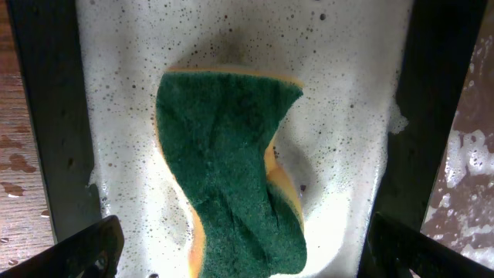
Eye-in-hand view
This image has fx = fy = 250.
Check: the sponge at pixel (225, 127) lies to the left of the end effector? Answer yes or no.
Yes.
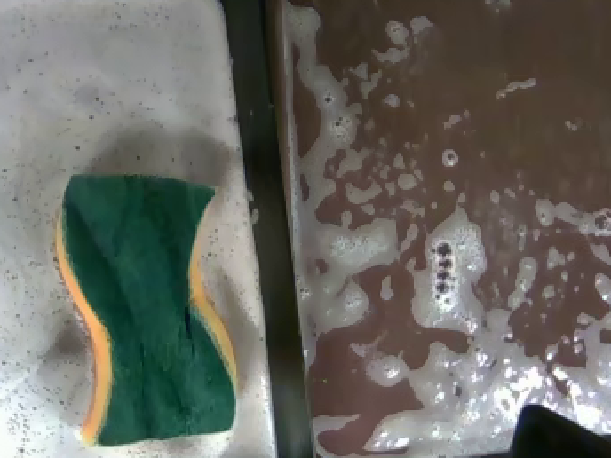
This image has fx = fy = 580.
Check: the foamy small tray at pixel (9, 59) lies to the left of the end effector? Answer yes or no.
Yes.
